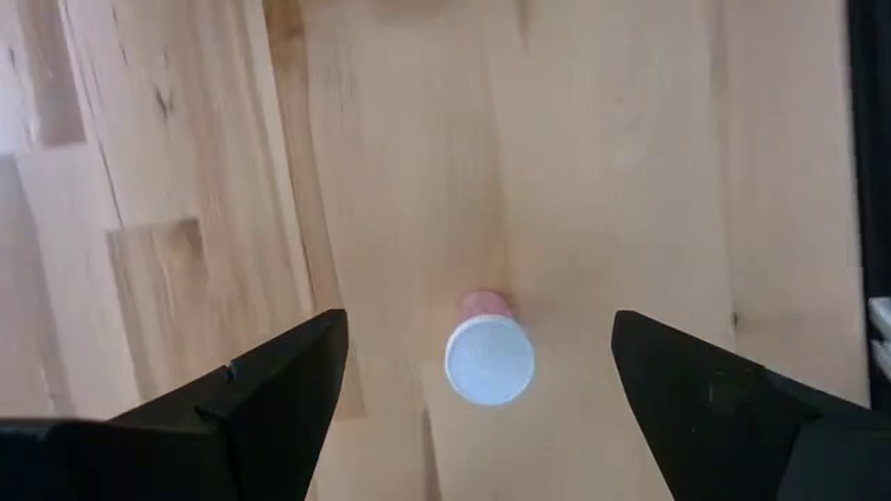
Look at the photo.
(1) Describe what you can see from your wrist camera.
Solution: I'm looking down at a light wooden surface with visible grain and a few darker streaks. A small pinkish container with a round white top stands between my two dark gripper fingers. There is a dark strip along the right edge of the view.
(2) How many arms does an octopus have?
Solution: An octopus has eight arms.
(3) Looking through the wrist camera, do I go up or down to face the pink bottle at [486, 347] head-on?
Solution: Down
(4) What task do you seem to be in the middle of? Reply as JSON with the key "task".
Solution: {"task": "reaching down to pick up a small container from a wooden surface"}
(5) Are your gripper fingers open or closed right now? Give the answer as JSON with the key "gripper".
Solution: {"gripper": "open"}
